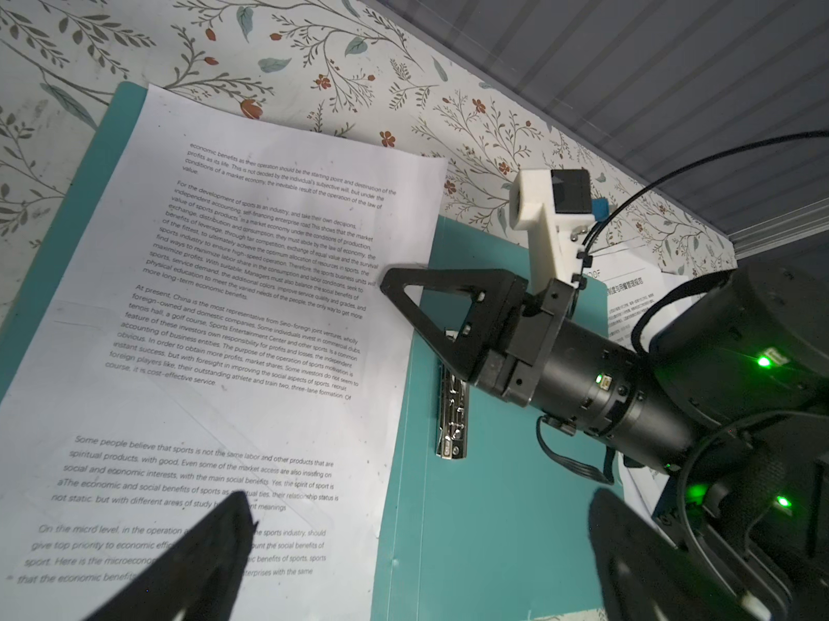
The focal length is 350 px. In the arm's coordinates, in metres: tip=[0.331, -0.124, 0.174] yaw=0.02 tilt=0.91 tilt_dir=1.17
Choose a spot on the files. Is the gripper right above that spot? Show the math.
Files: at (244, 322)
Spot straight below the gripper: (302, 474)
Error right in the picture ≈ -0.047 m
Error up in the picture ≈ 0.089 m
Picture right, in the arm's axes = (cos(yaw), sin(yaw)) = (cos(0.02), sin(0.02)) = (1.000, 0.020)
Picture up, in the arm's axes = (-sin(yaw), cos(yaw)) = (-0.020, 1.000)
Move = error right × picture right + error up × picture up = -0.047 × (1.000, 0.020) + 0.089 × (-0.020, 1.000) = (-0.049, 0.088) m
Goal = tip + move = (0.331, -0.124) + (-0.049, 0.088) = (0.282, -0.036) m
Length of the move = √((-0.049)² + 0.088²) = 0.101 m
Lined up (within 0.02 m)? 0.101 ≥ 0.02, so no
